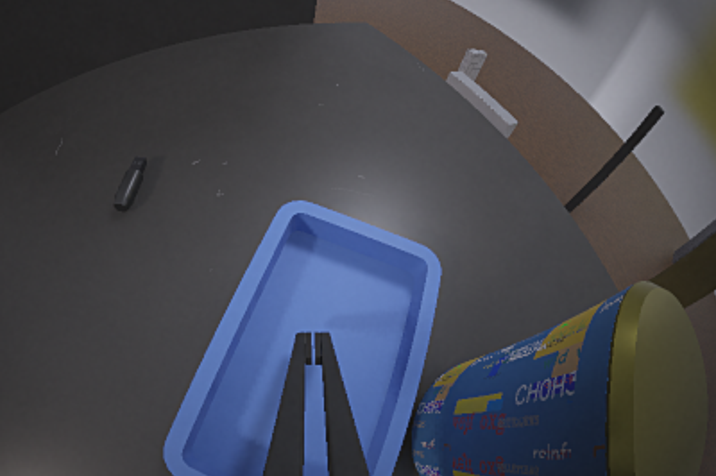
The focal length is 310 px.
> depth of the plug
Approximately 0.162 m.
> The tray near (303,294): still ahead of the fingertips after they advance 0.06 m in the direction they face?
no
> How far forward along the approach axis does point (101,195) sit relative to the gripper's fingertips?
0.052 m ahead.
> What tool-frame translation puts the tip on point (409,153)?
Estimate: 0.072 m right, 0.088 m up and 0.106 m forward.
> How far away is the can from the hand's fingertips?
I estimate 0.101 m.
